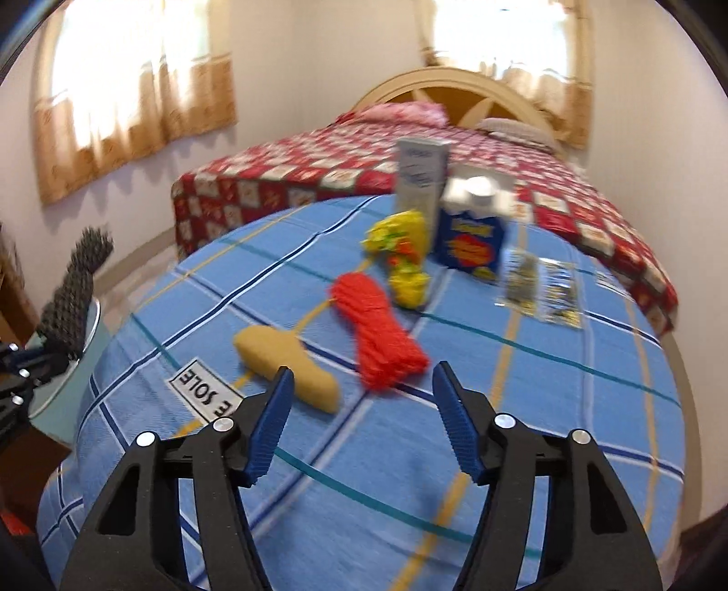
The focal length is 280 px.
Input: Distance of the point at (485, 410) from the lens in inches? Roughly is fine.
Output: about 3 inches
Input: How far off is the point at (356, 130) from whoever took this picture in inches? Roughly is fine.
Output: about 56 inches
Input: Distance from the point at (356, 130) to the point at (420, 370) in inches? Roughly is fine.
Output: about 64 inches
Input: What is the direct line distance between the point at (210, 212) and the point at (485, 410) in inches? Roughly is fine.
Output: about 40 inches
